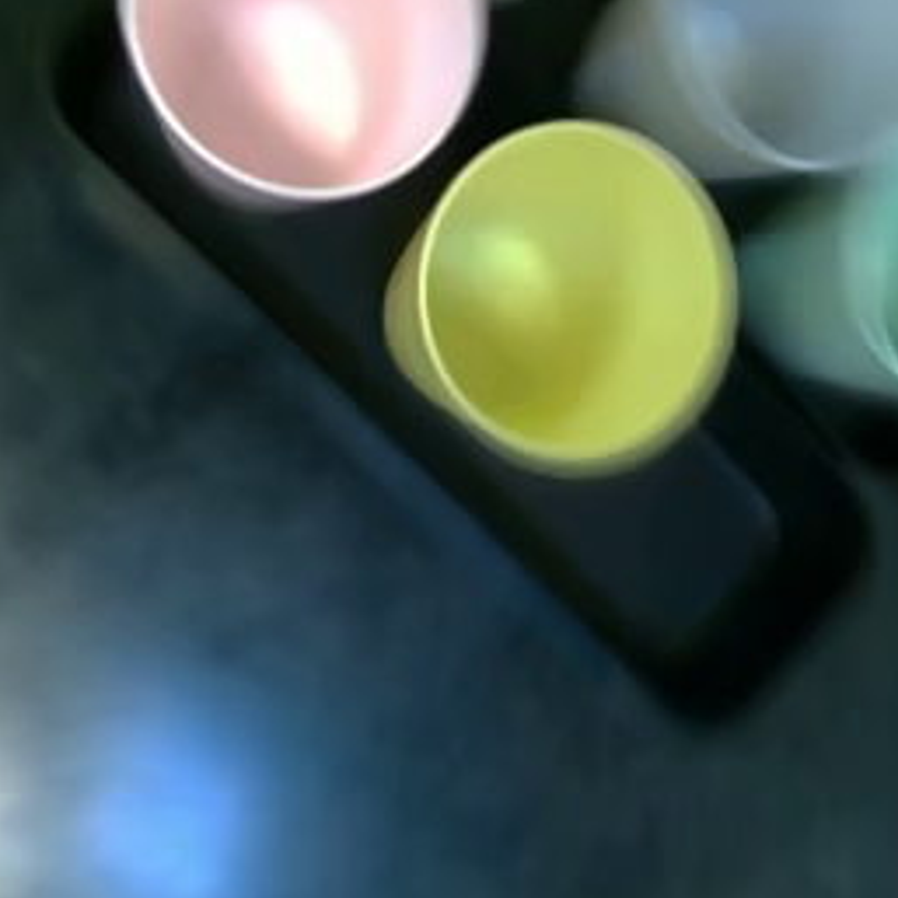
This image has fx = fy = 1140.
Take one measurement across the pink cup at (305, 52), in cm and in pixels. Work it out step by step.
Actual size ≈ 7.4 cm
Endpoints: (131, 52), (480, 52)
Size in pixels = 480 - 131 = 349 px
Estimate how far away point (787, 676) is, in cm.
38.3
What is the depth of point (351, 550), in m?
0.344
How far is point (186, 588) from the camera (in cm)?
33.2
